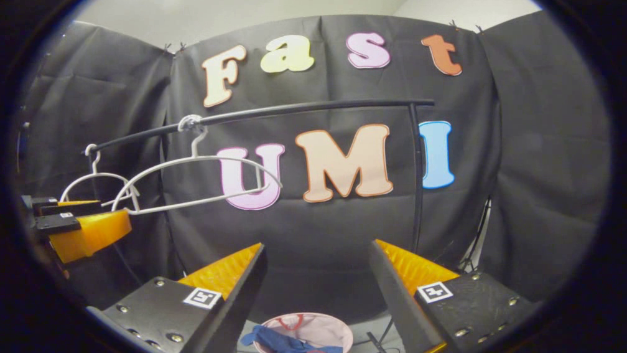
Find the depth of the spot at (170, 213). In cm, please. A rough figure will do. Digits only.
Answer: 85
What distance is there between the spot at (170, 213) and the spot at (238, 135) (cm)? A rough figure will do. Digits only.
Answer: 63
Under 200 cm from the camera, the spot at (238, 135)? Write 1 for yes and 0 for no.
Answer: 1
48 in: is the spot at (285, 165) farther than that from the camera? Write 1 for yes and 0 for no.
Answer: 0
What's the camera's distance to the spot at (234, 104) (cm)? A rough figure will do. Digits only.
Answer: 80
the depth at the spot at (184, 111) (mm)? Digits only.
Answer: 822
